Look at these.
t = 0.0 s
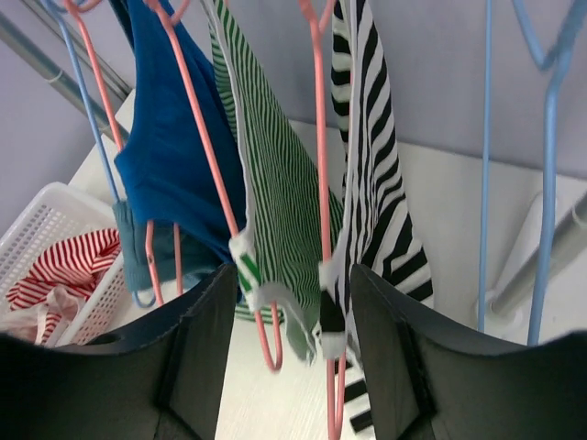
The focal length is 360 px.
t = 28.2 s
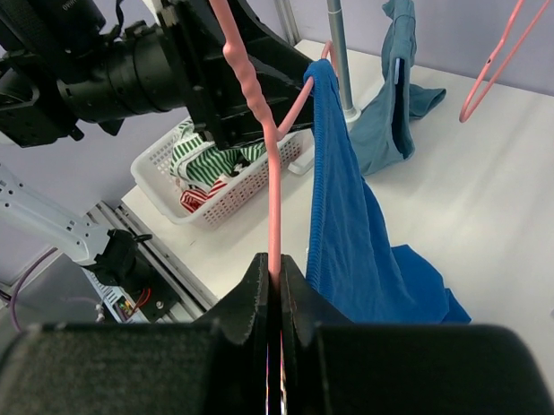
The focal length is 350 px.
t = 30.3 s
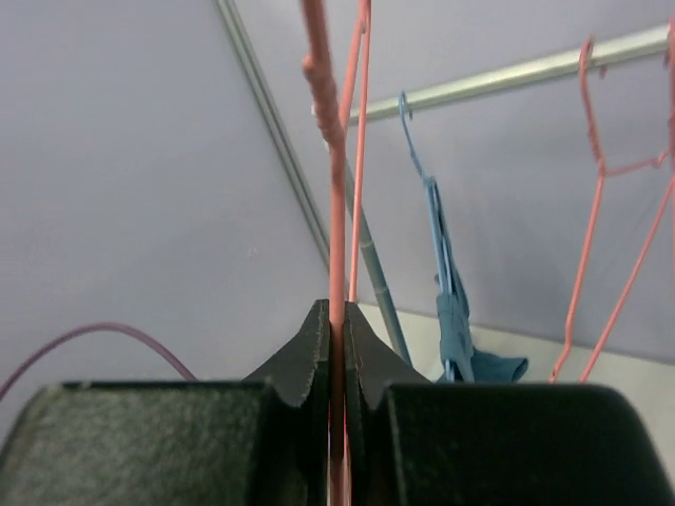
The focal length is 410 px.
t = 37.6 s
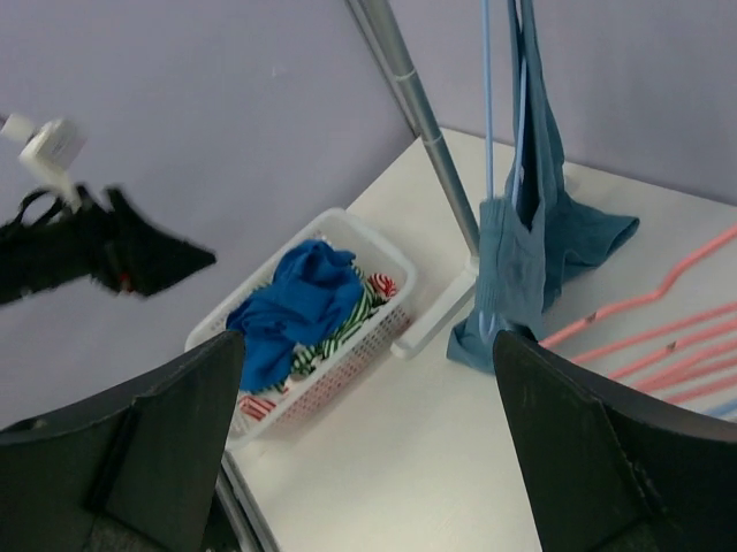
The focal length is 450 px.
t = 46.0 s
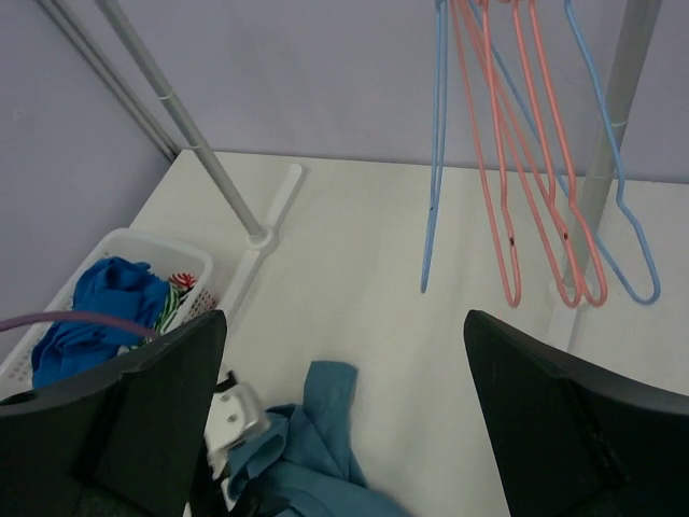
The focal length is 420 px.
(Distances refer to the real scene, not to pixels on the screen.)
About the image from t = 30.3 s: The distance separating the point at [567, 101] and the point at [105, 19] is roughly 77 cm.
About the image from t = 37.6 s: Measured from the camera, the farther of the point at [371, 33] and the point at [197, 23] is the point at [371, 33].
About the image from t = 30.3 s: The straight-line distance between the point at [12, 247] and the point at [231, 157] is 43 cm.
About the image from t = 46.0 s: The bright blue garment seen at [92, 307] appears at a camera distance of 60 cm.
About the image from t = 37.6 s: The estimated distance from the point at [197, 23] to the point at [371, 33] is 31 cm.
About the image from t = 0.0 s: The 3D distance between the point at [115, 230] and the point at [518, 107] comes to 65 cm.
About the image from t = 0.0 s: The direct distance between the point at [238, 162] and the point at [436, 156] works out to 33 cm.
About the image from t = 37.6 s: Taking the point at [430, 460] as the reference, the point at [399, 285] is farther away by 11 cm.
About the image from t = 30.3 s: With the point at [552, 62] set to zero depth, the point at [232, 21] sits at 52 cm.
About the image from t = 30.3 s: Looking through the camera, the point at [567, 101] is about 54 cm away.
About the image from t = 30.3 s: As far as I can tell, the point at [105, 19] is 72 cm from the camera.
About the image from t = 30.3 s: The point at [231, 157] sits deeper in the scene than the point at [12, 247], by 25 cm.
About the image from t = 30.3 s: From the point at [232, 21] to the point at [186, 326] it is 64 cm.
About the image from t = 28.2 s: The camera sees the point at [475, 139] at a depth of 67 cm.
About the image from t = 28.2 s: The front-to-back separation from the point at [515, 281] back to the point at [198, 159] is 15 cm.
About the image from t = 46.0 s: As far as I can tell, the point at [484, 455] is 52 cm from the camera.
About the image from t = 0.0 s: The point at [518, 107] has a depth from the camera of 45 cm.
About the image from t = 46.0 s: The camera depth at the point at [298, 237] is 79 cm.
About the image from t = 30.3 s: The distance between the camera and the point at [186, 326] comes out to 86 cm.
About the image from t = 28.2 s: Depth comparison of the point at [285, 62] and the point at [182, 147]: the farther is the point at [182, 147].
